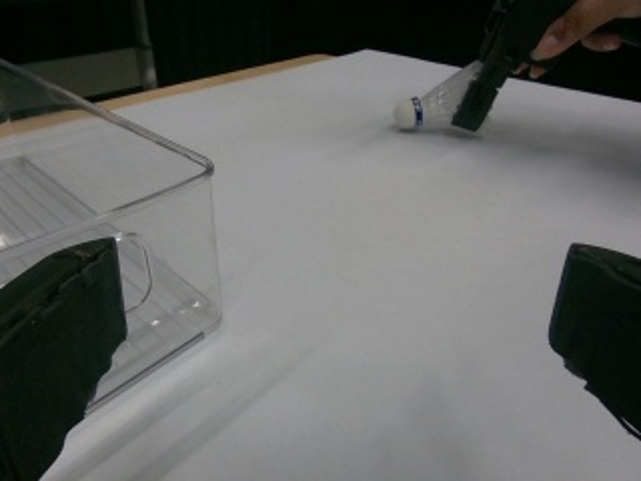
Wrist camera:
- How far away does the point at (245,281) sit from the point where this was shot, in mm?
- ~225 mm.
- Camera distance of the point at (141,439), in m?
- ~0.151 m.
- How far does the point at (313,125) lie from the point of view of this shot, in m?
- ~0.412 m.
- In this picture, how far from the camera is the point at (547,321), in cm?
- ~21.5 cm.
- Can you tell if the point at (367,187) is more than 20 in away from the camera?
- No.
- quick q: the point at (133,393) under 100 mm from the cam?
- No.
